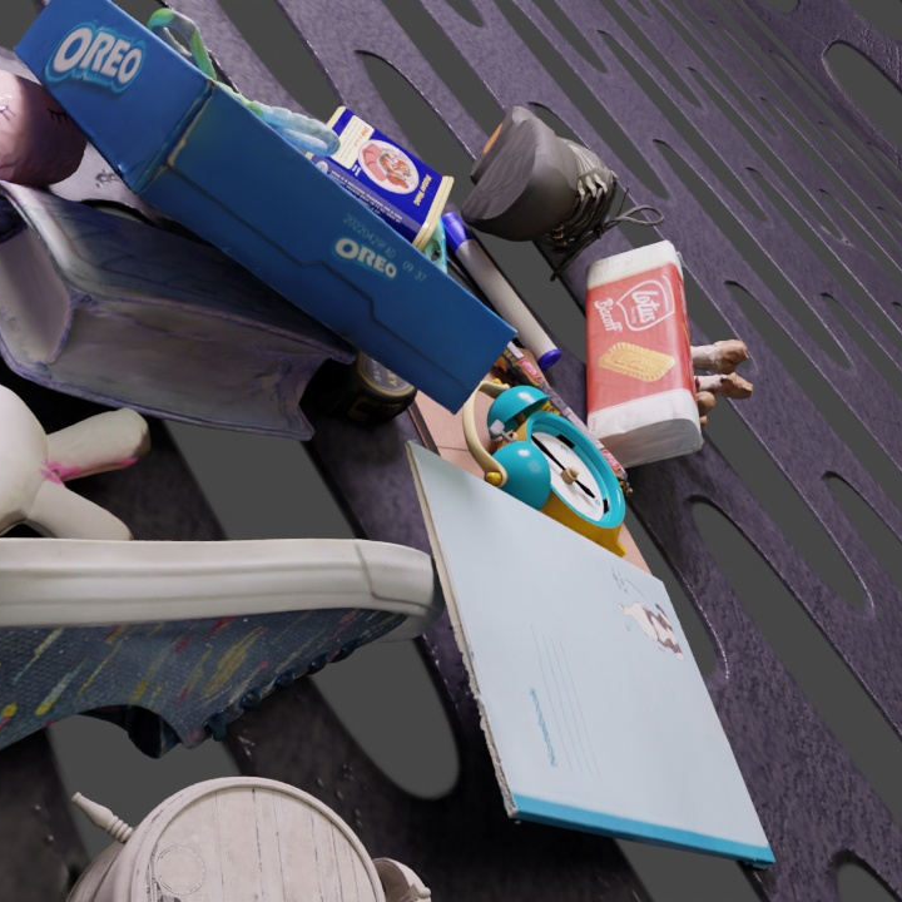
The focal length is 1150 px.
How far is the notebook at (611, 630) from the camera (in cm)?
57.0
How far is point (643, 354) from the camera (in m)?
0.828
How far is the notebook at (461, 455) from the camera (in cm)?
72.3
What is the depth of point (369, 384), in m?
0.639
